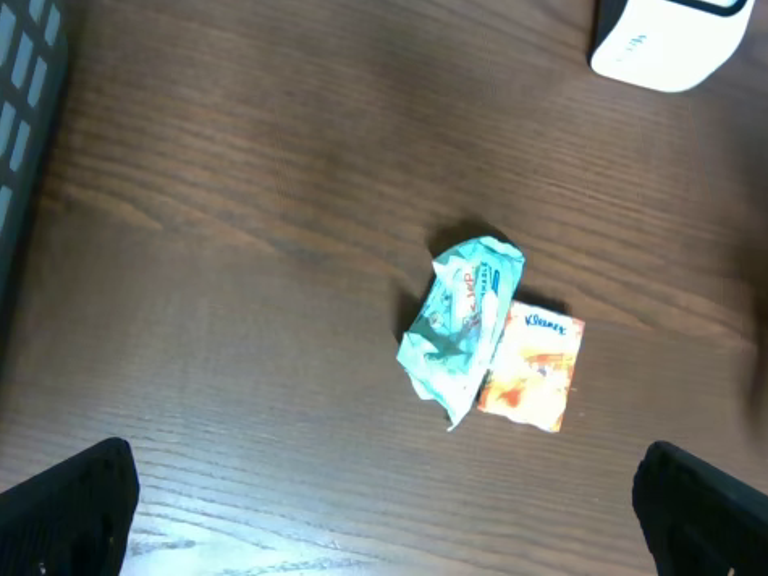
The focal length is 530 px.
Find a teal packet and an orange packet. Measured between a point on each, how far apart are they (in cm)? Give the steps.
Teal packet: at (445, 356), depth ≈ 30.7 cm
Orange packet: at (524, 397), depth ≈ 32.4 cm
Difference in the image plane ≈ 5.8 cm
Depth difference = 32.4 - 30.7 = 1.7 cm
Straight-line distance = sqrt(difference in the image plane^2 + depth difference^2) = sqrt(5.8^2 + 1.7^2) = 6.0 cm
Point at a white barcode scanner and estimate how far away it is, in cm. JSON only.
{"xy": [666, 36], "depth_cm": 34.5}
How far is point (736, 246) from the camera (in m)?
0.402
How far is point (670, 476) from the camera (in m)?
0.086
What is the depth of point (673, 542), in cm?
8.5
